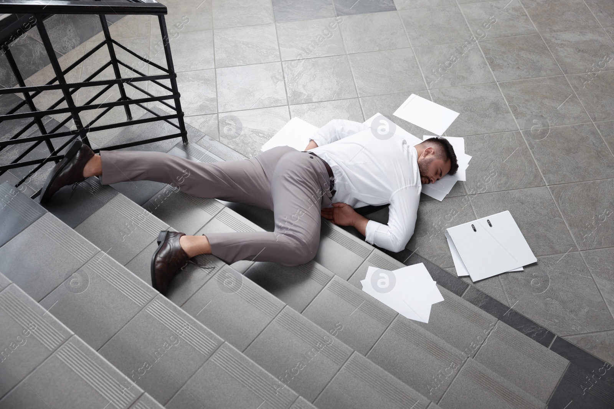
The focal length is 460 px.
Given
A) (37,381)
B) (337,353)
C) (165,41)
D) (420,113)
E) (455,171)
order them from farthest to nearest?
(420,113) → (455,171) → (165,41) → (337,353) → (37,381)

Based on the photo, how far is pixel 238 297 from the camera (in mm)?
1934

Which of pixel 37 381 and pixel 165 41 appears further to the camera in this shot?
pixel 165 41

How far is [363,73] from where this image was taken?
11.2 feet

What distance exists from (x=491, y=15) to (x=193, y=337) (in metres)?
3.55

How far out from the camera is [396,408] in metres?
1.69

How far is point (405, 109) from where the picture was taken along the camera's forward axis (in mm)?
3201

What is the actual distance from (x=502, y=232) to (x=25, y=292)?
7.79 ft

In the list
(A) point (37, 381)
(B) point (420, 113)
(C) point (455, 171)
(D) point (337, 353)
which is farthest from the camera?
(B) point (420, 113)

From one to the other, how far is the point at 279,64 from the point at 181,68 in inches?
28.4

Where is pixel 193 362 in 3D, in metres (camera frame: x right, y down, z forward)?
(-0.40, 0.55, 1.63)

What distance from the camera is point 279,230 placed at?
2.19 meters

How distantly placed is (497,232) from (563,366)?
782mm

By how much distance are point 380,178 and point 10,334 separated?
171cm

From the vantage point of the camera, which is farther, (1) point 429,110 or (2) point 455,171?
(1) point 429,110

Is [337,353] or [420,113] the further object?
[420,113]

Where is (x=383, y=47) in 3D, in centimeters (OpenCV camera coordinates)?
(59, -121, 356)

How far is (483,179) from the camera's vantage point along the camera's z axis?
2895mm

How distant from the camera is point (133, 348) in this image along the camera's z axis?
1.66 meters

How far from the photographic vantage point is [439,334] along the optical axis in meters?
2.22

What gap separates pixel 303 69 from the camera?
340 centimetres

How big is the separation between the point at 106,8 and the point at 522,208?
8.04 feet

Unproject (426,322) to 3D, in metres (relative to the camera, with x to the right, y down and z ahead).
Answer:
(0.58, 0.58, 2.27)
